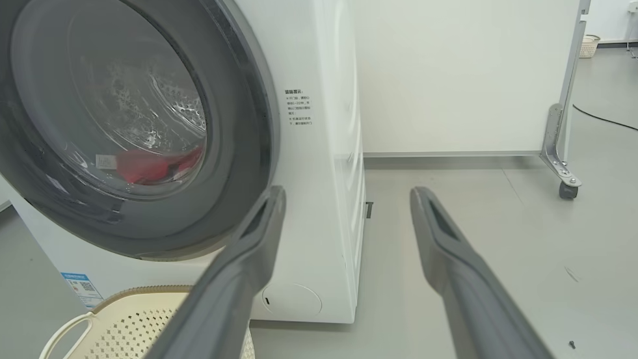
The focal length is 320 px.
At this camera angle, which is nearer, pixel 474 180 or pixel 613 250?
pixel 613 250

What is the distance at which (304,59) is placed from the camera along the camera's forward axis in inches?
15.20

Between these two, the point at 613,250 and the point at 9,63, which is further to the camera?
the point at 613,250

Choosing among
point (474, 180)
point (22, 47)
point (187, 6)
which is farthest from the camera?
point (474, 180)

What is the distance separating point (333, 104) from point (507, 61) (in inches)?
30.34

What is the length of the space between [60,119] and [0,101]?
0.075 m

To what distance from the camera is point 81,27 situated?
0.426 meters

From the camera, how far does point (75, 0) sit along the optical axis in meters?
0.395

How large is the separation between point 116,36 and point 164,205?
24.8cm

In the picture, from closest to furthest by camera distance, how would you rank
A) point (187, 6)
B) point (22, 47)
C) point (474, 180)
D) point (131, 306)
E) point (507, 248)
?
1. point (187, 6)
2. point (22, 47)
3. point (131, 306)
4. point (507, 248)
5. point (474, 180)

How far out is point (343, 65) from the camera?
1.781 feet

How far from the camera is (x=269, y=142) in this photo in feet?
1.288

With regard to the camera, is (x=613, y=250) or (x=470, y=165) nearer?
(x=613, y=250)

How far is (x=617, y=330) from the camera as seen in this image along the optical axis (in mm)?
505

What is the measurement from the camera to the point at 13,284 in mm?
861

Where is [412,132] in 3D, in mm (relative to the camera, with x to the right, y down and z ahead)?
(308, -154, 1039)

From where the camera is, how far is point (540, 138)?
984 millimetres

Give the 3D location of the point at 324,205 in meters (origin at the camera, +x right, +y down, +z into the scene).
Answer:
(0.008, 0.038, 0.468)

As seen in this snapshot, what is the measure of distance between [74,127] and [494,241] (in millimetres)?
887

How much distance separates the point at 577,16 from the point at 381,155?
686 millimetres

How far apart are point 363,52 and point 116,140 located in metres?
0.715

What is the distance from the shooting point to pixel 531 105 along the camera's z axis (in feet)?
3.131

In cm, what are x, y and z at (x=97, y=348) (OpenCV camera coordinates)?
(-38.0, 29.0, 53.8)
